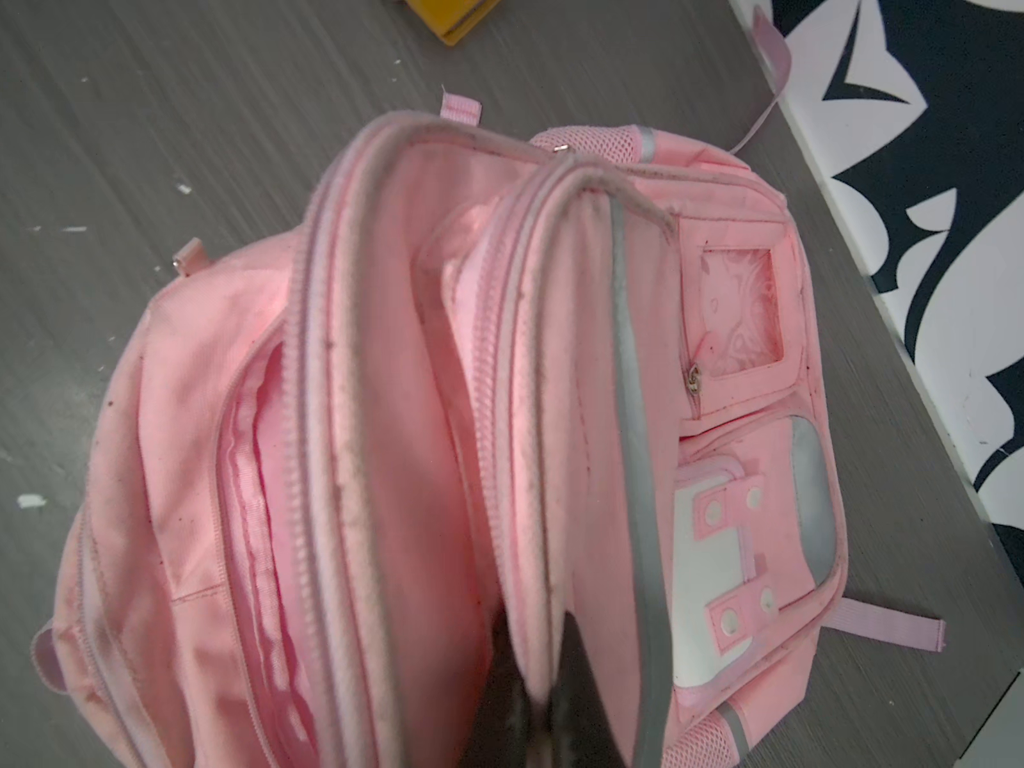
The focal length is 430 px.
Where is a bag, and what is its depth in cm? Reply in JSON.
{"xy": [479, 401], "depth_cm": 7.9}
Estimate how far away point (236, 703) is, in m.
0.150
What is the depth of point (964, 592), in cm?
41.0
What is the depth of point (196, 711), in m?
0.150
